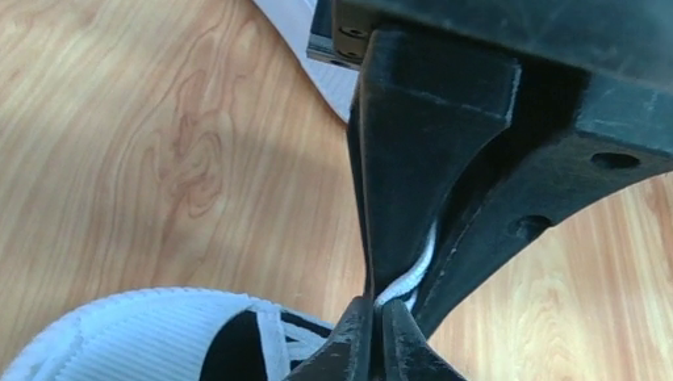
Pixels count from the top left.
distance camera the spot at <377, 321>
Measure in m. No need to be exact. Digits only.
0.13
distance camera the spot at <484, 238>
Measure in m. No need to be exact. Digits only.
0.12
distance camera the spot at <584, 218>
Measure in m. No need to be exact. Digits only.
0.34
distance camera the spot at <609, 124>
Measure in m. No need to be exact. Digits only.
0.08
distance camera the spot at <154, 166>
Measure in m. No need to be exact. Digits only.
0.25
distance camera the spot at <335, 171>
Measure in m. No need to be exact. Digits only.
0.28
